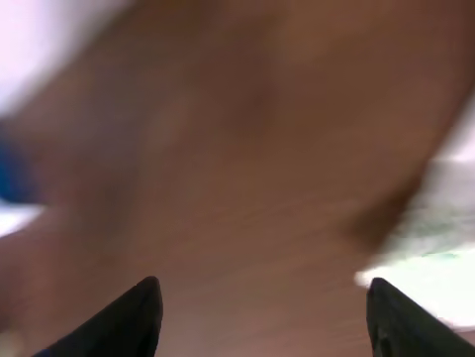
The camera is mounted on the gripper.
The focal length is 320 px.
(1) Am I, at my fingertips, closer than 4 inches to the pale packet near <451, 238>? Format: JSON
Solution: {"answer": false}
